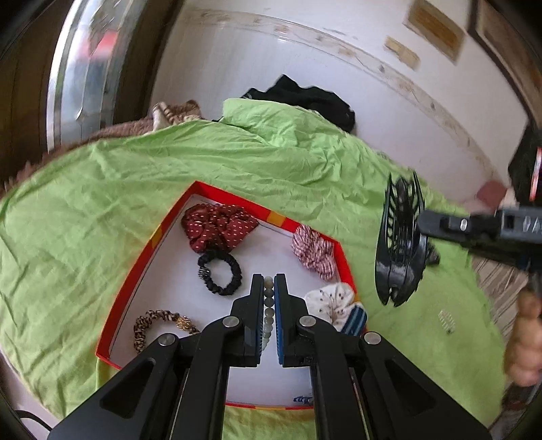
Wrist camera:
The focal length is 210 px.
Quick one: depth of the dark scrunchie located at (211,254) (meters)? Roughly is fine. The dark scrunchie located at (211,254) sits about 0.23 m away.
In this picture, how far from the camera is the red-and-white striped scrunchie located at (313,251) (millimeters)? About 293 mm.
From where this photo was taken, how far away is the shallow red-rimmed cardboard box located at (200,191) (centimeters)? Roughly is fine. I'd say 30 cm.
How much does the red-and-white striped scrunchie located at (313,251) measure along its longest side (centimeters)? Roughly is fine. Estimated 8 cm.
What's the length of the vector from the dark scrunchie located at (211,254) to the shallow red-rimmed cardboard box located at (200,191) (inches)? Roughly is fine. Just about 5 in.
